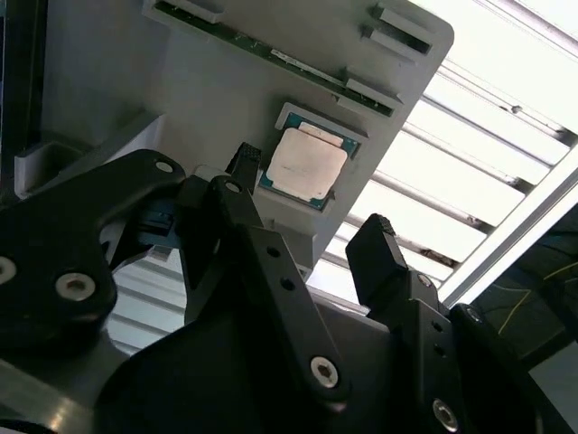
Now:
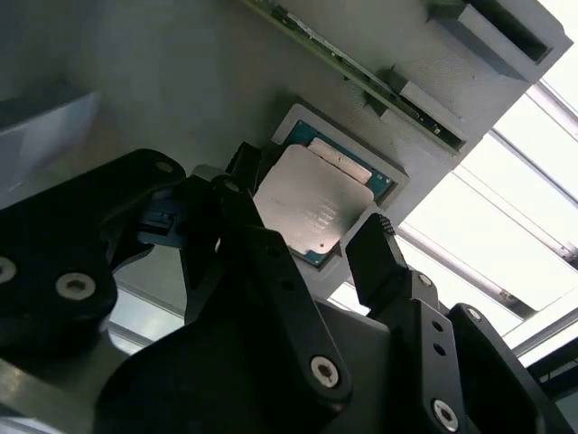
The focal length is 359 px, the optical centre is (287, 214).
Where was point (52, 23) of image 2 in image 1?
[134, 78]
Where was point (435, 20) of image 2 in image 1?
[365, 37]
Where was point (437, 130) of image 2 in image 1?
[376, 105]
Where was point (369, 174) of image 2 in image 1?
[341, 140]
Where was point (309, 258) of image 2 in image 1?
[313, 203]
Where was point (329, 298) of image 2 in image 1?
[336, 236]
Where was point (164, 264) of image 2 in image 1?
hidden
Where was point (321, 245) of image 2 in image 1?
[319, 193]
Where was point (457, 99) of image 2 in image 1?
[392, 81]
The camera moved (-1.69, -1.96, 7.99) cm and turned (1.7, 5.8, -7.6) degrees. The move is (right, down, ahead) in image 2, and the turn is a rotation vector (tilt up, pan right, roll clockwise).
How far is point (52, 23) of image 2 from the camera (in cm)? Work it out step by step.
Match in image 1: (134, 78)
Lens distortion: small
Corrected for the turn = (134, 78) rotated by (-1.7, -5.8, 7.6) degrees = (111, 62)
Disparity in x = 111 - 52 = 59 px
Pixels from centre = 111 - 287 = -176 px
Depth = (focal length · move right - pixels from centre · move ahead) / disparity = (359 · (-1.69) - (-176) · 7.99) / 59 = (-606.71 - (-1406.24)) / 59 = 799.53 / 59 = 13.6 cm
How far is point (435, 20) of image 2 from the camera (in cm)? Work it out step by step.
Match in image 1: (365, 37)
Lens distortion: small
Corrected for the turn = (365, 37) rotated by (-1.7, -5.8, 7.6) degrees = (348, 62)
Disparity in x = 348 - 435 = -87 px
Pixels from centre = 348 - 287 = 61 px
Depth = (focal length · move right - pixels from centre · move ahead) / disparity = (359 · (-1.69) - 61 · 7.99) / (-87) = (-606.71 - 487.39) / (-87) = -1094.1 / (-87) = 12.6 cm
